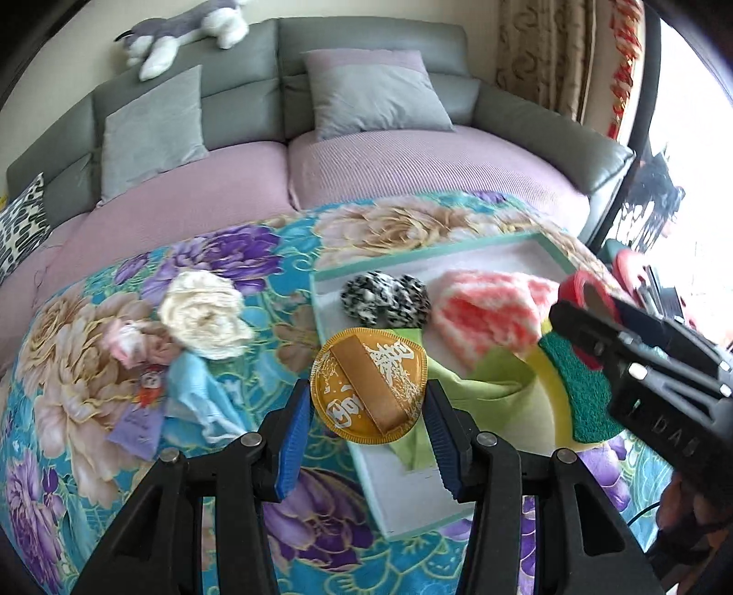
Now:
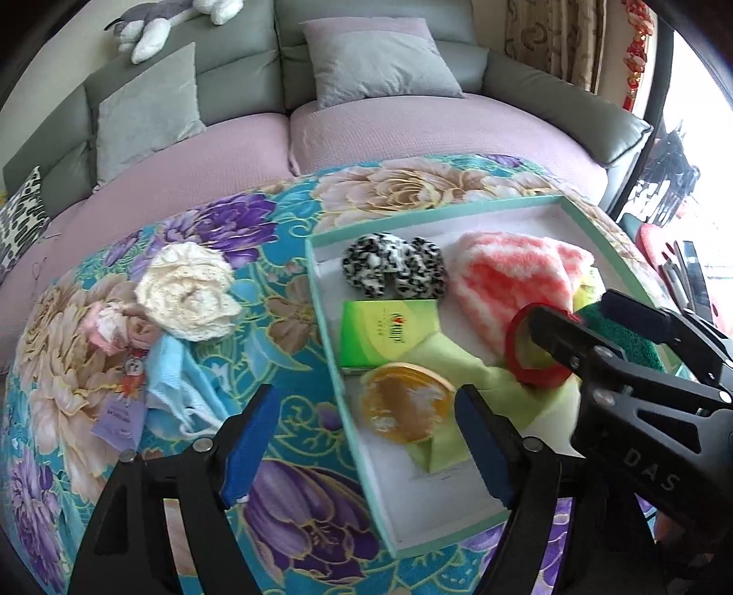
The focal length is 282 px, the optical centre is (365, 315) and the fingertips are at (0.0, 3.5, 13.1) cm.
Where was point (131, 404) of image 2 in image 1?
[150, 413]
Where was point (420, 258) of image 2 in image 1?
[407, 294]
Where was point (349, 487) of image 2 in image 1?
[347, 485]
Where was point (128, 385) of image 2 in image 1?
[146, 396]
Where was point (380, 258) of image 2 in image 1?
[374, 294]
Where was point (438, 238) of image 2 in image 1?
[424, 273]
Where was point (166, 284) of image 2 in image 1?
[187, 308]
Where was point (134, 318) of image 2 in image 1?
[153, 336]
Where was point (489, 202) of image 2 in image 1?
[471, 241]
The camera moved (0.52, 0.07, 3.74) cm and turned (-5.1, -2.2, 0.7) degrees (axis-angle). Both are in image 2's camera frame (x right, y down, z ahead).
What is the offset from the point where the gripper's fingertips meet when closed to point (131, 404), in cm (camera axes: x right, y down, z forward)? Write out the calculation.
Match in image 1: (150, 413)
Lens distortion: too large to triangulate
Depth by eye ≈ 15.4 cm
Right of the camera ≈ -18.1 cm
Down from the camera ≈ 6.9 cm
Offset = (right, down, depth) - fingertips = (-18.1, 6.9, 15.4) - (0.0, 3.5, 13.1) = (-18.1, 3.4, 2.3) cm
Would the fingertips close on that exact spot? no
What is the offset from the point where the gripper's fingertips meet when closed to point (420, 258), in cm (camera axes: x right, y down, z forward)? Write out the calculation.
Match in image 1: (407, 294)
Lens distortion: small
Without the rotation = (407, 294) rotated by (5.1, 2.2, -0.7) degrees = (418, 268)
Disparity in y = 268 - 258 = 10 px
Pixels from centre = 268 - 315 = -47 px
Depth = (focal length × move down - pixels from centre × move ahead) / disparity = (282 × 0.07 - (-47) × 3.74) / 10 = (19.74 - (-175.78)) / 10 = 195.52 / 10 = 19.6 cm
Right of the camera ≈ 4.0 cm
Down from the camera ≈ -4.0 cm
Offset = (right, down, depth) - fingertips = (4.0, -4.0, 19.6) - (0.0, 3.5, 13.1) = (4.0, -7.5, 6.5) cm
Would the fingertips close on that exact spot? no
